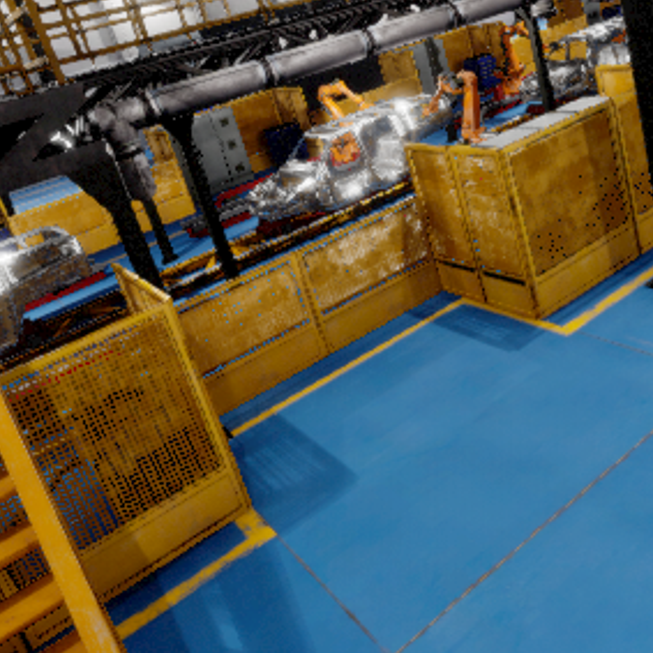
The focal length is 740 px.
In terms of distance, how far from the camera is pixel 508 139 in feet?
28.3

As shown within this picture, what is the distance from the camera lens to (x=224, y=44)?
468 inches

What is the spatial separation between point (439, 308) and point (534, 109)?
398 inches

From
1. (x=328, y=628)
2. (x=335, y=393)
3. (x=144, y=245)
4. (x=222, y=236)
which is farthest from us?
(x=222, y=236)

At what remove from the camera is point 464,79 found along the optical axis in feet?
43.9

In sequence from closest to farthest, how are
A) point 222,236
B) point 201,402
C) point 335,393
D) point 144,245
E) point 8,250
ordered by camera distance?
point 201,402 < point 144,245 < point 335,393 < point 222,236 < point 8,250

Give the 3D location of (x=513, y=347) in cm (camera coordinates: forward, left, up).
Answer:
(867, -225, -21)

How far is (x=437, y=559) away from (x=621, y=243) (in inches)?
211

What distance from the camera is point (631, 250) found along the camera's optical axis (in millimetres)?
9589

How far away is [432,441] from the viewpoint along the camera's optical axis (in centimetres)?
760

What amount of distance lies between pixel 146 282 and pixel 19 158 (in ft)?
5.42

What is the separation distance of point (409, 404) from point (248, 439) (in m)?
1.87

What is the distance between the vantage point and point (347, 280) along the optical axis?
9952 mm

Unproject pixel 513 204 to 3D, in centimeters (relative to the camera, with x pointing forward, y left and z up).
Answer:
(842, -223, 146)

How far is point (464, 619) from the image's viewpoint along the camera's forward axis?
5.61 meters

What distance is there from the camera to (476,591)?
578 centimetres

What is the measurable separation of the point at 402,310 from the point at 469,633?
5507 millimetres

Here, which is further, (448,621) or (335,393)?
(335,393)

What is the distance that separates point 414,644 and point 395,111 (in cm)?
1164

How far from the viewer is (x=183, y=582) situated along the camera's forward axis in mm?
7091

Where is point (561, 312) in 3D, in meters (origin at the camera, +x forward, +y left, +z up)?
(9.01, -2.97, 0.19)

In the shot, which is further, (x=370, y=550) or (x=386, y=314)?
(x=386, y=314)

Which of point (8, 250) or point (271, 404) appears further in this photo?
point (8, 250)
